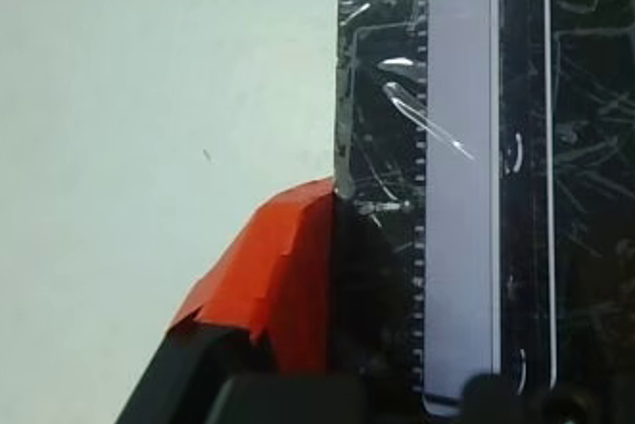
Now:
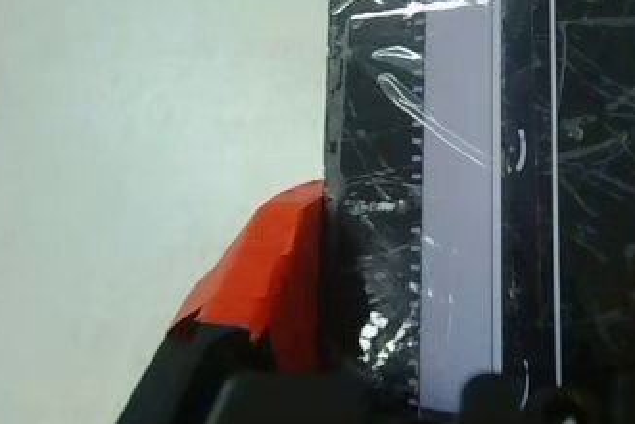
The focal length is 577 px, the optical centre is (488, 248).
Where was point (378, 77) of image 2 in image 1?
moved
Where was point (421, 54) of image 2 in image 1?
moved
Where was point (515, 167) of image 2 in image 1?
moved
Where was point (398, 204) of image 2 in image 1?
moved
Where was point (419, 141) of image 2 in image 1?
moved
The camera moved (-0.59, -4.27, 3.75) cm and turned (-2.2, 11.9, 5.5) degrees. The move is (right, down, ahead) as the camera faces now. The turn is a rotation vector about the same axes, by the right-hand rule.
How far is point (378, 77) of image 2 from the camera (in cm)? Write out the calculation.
In image 1: it moved, so can't triangulate
Depth ≈ 10.8 cm
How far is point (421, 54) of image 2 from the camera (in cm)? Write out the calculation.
In image 1: it moved, so can't triangulate
Depth ≈ 10.7 cm
